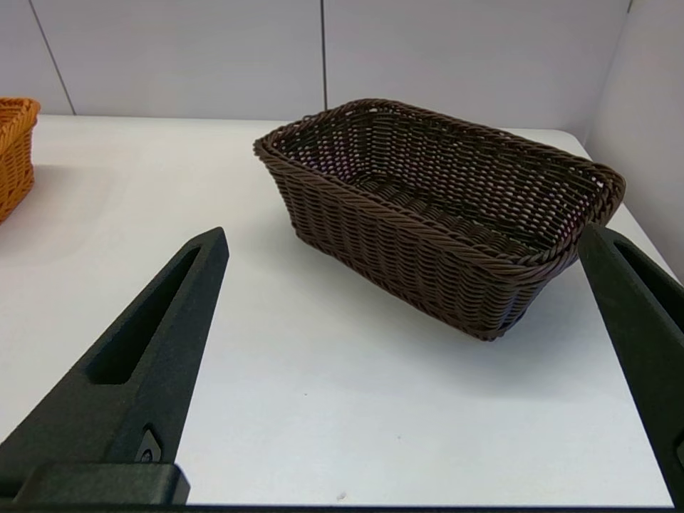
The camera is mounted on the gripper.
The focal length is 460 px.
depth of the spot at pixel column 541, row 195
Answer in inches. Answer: approx. 16.4 inches
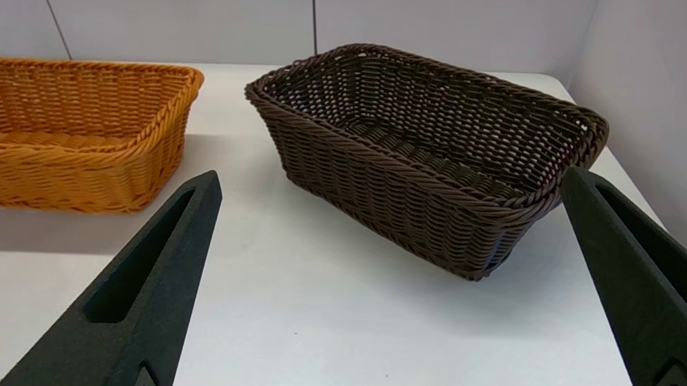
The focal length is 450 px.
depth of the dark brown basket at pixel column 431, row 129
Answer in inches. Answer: approx. 19.0 inches
